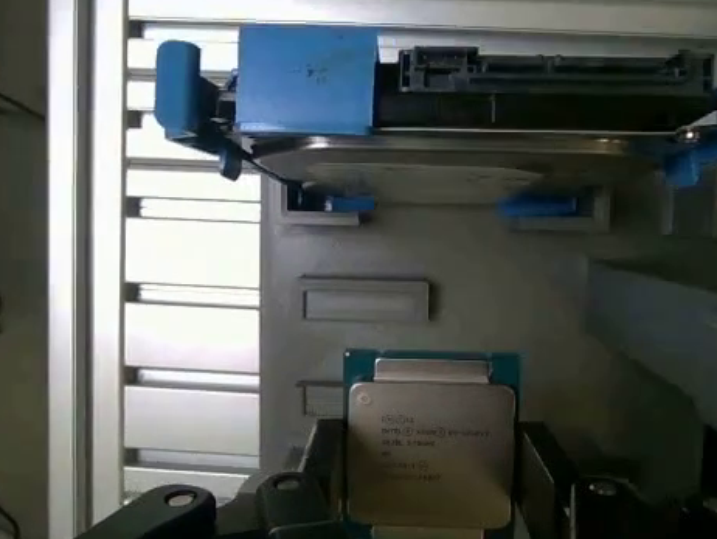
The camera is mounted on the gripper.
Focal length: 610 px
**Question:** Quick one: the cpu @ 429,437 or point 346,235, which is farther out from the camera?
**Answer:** Point 346,235, I'd say.

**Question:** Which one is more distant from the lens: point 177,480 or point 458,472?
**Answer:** Point 177,480 sits farther back.

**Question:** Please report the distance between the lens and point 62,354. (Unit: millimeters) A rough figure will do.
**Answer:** It's roughly 290 millimetres from the lens.

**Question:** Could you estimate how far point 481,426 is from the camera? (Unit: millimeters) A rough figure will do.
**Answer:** 136 millimetres or so.

